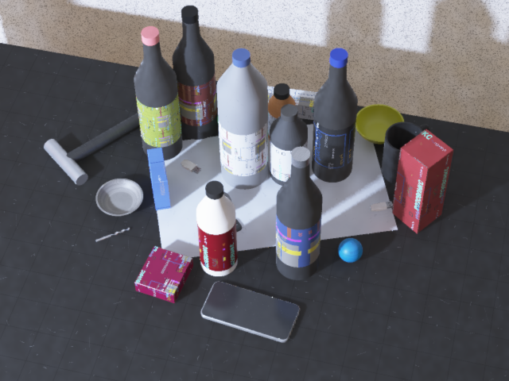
Query: Estimate how far from the lens pixel (x=336, y=26) is. (Unit: feet)
Result: The camera is 8.5 feet from pixel (x=336, y=26).
Query: Tell me which of the box at (x=158, y=178) and pixel (x=492, y=82) sits nearer to the lens.
Result: Going with the box at (x=158, y=178).
Query: Depth to the bottle at (x=298, y=221), please. (Unit: feet)
Result: The depth is 6.4 feet.
Query: Is pixel (x=298, y=200) set back farther from the camera than the plug at (x=190, y=166)?
Result: No
Query: Tell me how far into the scene pixel (x=234, y=326) sits, measured from the camera. (Unit: feet)
Result: About 6.6 feet.
